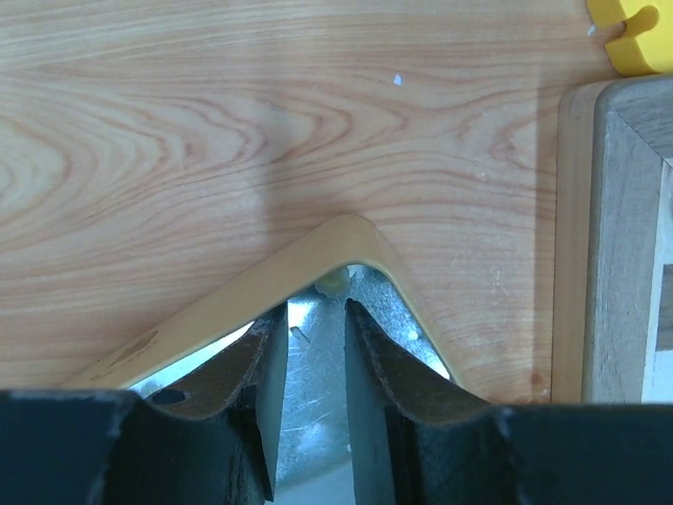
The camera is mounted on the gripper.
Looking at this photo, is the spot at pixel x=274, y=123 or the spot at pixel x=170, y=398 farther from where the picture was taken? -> the spot at pixel x=274, y=123
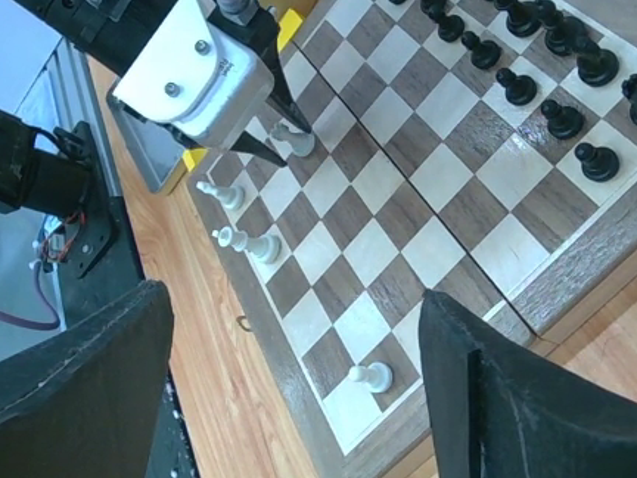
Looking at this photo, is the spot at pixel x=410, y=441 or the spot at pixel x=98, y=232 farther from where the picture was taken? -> the spot at pixel x=98, y=232
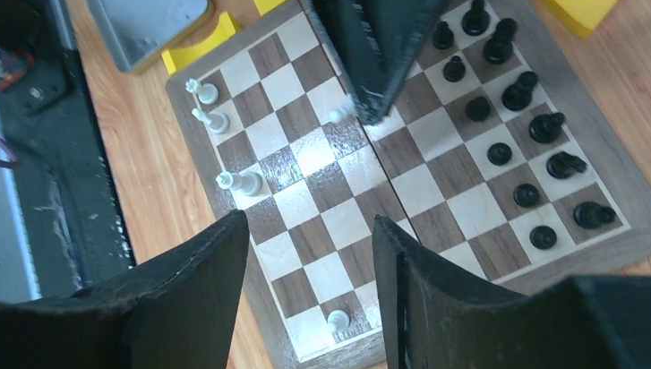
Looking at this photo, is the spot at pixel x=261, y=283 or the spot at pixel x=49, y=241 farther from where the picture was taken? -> the spot at pixel x=49, y=241
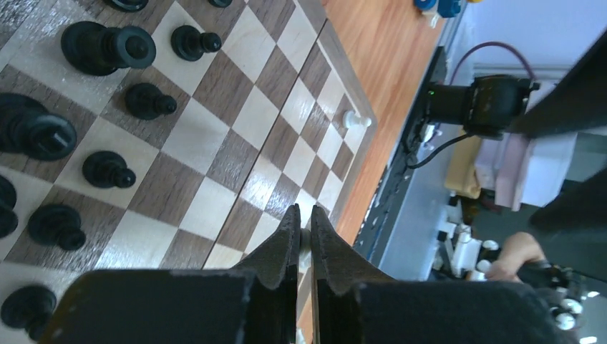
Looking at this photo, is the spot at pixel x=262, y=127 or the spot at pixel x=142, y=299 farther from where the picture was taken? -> the spot at pixel x=262, y=127
